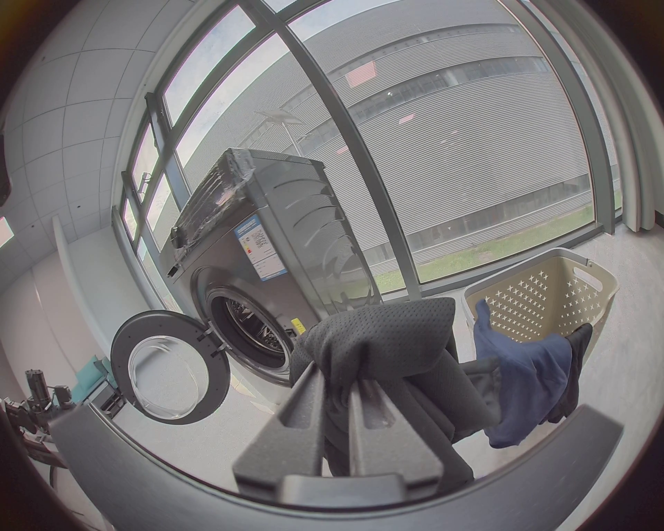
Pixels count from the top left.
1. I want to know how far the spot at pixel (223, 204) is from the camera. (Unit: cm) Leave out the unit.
26.9
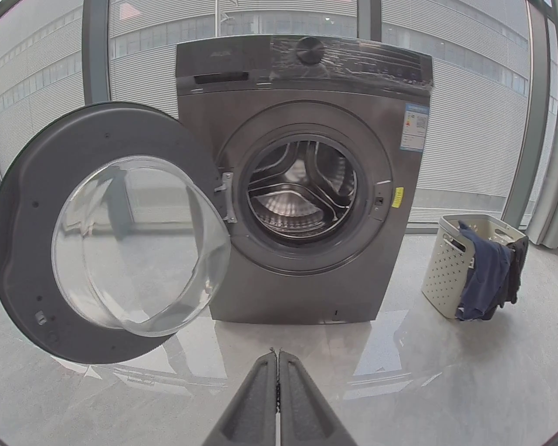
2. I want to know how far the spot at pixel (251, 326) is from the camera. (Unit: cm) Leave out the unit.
74.6
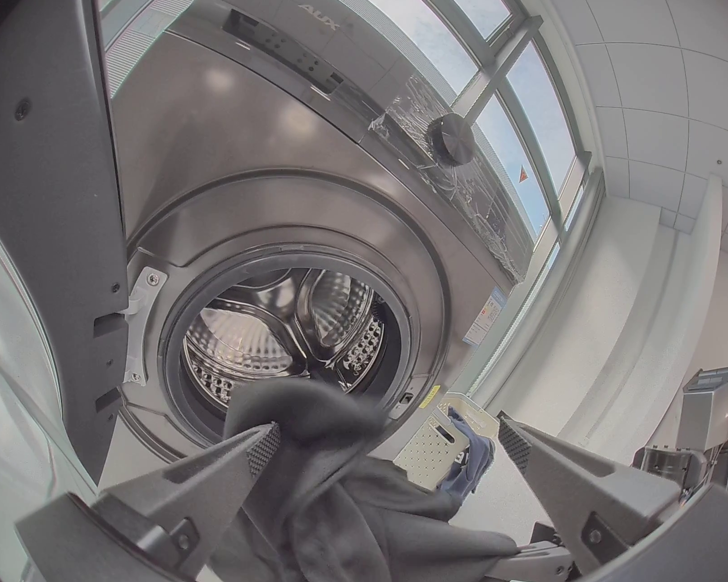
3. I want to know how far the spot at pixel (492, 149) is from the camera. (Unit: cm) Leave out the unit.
121.9
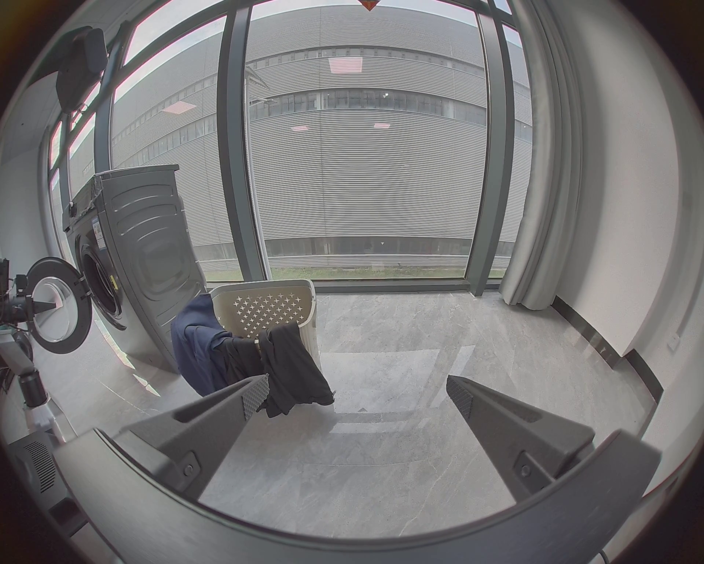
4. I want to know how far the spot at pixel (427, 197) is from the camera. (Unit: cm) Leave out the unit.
102.0
